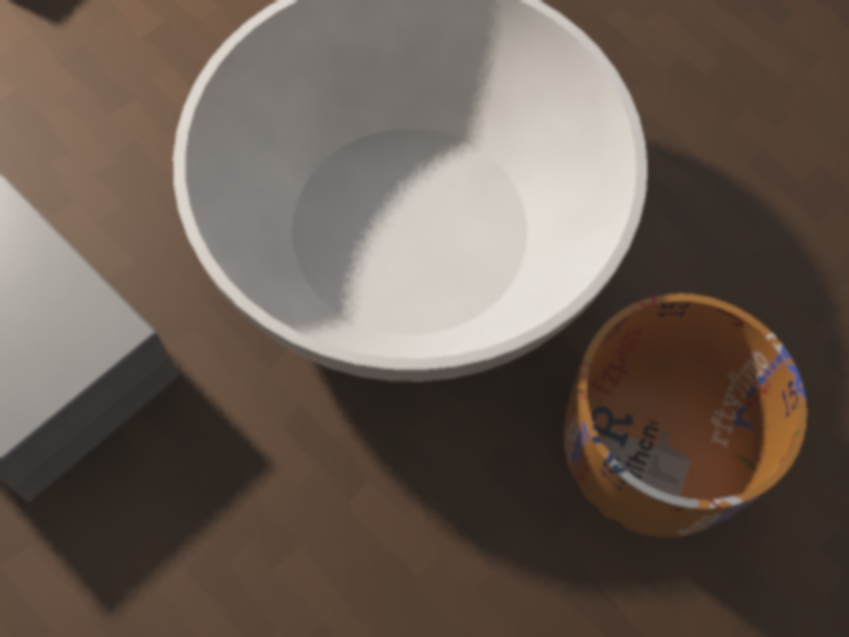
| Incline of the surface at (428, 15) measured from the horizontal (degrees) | 70 |
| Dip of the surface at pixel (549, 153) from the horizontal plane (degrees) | 47 |
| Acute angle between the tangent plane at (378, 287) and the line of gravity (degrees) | 90 |
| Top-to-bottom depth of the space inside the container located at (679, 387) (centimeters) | 4.1 |
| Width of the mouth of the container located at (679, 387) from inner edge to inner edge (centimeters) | 6.7 |
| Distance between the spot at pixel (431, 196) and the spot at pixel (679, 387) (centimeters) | 11.9 |
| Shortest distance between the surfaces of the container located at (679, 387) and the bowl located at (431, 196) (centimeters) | 0.8 |
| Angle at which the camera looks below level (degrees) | 66 |
